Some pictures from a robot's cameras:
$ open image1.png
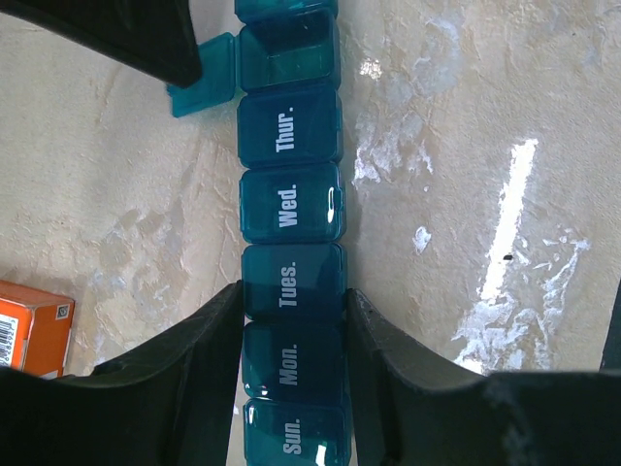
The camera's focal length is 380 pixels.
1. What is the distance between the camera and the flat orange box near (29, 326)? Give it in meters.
0.165 metres
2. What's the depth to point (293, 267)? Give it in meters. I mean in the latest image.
0.135 metres
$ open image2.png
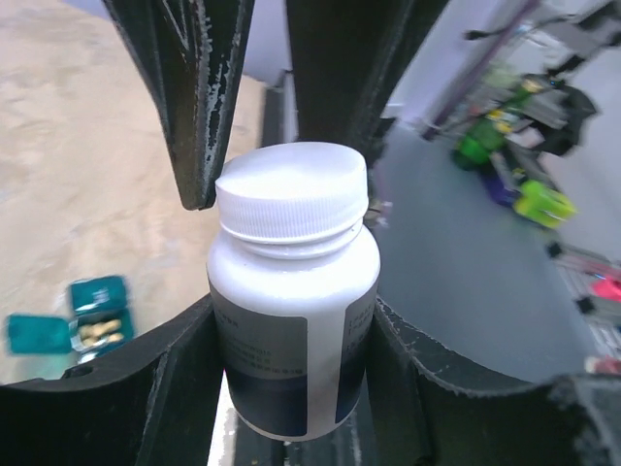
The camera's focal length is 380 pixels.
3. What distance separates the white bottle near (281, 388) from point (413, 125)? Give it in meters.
0.739 metres
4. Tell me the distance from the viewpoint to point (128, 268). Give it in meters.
0.335 metres
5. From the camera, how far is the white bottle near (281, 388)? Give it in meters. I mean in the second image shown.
0.109 metres
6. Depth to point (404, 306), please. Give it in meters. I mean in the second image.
0.444 metres
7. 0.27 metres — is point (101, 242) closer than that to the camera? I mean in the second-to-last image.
Yes
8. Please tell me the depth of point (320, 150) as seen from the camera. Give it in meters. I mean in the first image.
0.135 metres
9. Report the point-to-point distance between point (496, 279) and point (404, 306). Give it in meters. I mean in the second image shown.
0.202 metres
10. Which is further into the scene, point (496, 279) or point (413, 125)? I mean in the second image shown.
Point (413, 125)
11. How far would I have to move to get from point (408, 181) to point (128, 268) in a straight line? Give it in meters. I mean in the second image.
0.446 metres
